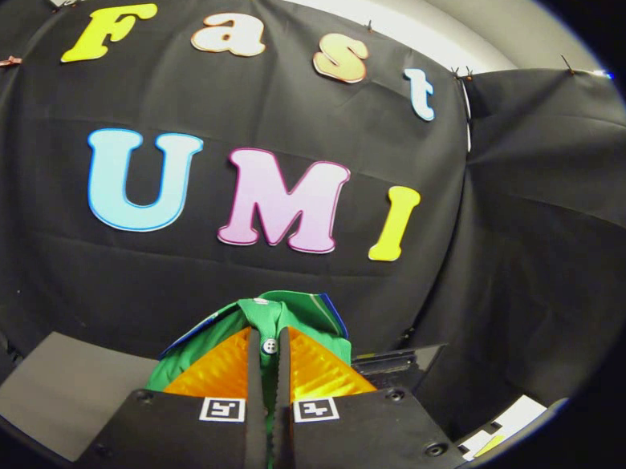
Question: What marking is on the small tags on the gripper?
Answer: Black-and-white square fiducial patterns

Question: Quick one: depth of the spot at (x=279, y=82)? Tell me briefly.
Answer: 640 mm or so.

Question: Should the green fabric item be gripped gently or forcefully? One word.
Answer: Gently

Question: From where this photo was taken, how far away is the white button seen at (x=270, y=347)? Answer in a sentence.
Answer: Its depth is about 124 mm.

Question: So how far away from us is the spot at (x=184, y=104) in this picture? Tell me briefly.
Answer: 551 mm or so.

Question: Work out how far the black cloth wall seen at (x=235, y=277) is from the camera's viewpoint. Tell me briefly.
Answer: Maybe 729 mm.

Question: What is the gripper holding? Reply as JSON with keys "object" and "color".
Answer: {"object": "garment", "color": "green"}

